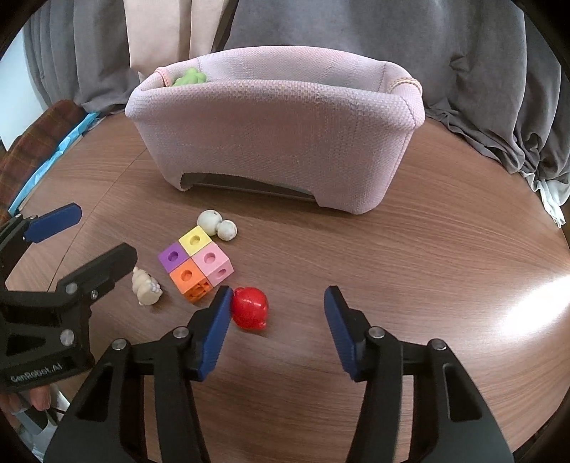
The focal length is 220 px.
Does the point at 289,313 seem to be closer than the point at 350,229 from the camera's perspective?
Yes

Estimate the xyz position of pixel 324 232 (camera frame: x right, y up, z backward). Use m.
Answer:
(0.036, 0.000, -0.173)

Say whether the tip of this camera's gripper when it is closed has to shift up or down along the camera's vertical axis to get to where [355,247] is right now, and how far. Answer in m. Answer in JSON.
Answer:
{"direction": "up", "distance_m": 0.024}

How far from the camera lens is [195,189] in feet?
0.673

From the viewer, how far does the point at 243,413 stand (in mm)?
96

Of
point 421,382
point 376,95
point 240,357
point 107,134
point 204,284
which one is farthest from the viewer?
point 107,134

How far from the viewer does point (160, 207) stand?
0.634ft

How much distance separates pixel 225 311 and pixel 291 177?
102 millimetres

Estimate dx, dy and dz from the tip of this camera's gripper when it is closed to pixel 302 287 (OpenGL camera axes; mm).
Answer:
(15, -1, -17)

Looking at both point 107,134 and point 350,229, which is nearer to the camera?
point 350,229

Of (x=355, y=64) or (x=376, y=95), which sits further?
(x=355, y=64)

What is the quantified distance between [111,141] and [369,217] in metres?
0.457

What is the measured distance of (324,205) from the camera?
17.5cm

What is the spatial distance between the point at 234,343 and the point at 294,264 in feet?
0.229

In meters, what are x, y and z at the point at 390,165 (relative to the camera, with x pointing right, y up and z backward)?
(0.075, 0.044, -0.130)

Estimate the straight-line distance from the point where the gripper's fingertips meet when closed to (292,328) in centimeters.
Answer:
2.6

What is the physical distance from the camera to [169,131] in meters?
0.134

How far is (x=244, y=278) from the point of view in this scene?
15.0cm

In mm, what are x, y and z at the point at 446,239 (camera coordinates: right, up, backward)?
(160, -8, -165)

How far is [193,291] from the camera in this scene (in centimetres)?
13.3

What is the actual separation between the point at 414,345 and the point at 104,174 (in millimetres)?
382

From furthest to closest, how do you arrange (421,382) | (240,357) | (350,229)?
1. (350,229)
2. (240,357)
3. (421,382)

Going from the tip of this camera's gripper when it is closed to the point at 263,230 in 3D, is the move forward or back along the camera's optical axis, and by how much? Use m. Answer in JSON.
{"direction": "forward", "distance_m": 0.045}

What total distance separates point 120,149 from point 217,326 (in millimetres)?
356

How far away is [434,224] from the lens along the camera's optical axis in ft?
0.579

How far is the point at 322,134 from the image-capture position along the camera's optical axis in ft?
0.375

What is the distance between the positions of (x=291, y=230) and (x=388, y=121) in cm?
10.9
